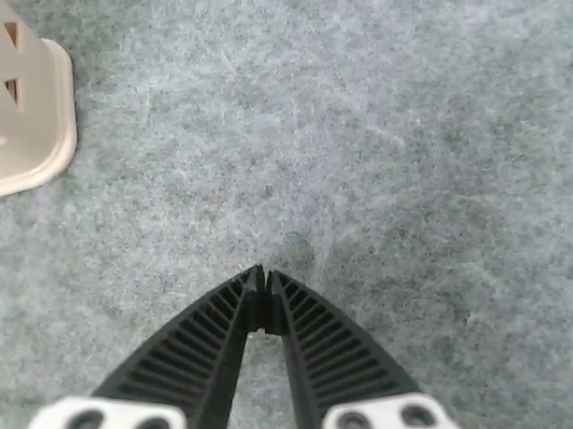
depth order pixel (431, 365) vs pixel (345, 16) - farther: pixel (345, 16)
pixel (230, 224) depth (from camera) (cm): 15.0
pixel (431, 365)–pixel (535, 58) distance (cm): 11.9
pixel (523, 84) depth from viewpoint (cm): 15.0
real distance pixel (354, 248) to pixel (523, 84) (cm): 8.8
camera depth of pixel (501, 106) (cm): 14.8
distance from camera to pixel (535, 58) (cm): 15.2
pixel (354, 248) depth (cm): 14.1
